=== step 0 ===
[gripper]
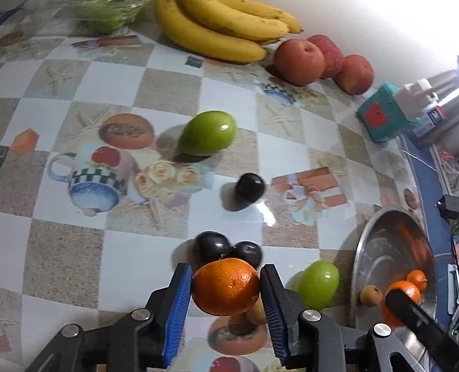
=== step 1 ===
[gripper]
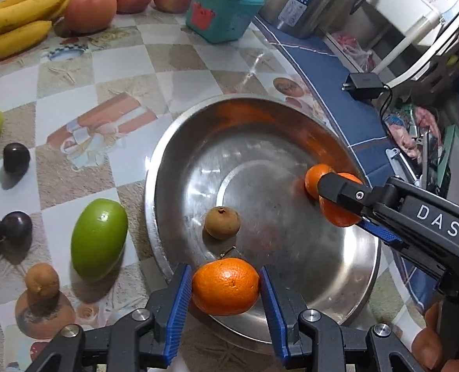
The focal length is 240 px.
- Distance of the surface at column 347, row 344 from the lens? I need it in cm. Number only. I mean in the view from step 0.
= 5.9
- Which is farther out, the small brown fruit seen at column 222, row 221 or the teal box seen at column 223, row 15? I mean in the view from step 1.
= teal box
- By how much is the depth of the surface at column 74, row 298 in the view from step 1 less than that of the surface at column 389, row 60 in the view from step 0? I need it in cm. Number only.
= 26.8
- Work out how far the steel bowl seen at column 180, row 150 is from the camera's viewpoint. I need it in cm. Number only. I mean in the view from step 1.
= 18.8
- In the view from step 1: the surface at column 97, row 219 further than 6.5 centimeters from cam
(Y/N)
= Y
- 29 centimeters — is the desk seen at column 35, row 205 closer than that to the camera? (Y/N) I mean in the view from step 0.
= Y
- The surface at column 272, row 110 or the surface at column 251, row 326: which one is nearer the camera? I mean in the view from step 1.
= surface at column 251, row 326
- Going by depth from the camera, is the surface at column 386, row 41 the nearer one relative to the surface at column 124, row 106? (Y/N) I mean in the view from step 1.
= N
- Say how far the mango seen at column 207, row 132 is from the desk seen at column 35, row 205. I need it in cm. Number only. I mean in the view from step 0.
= 15.9
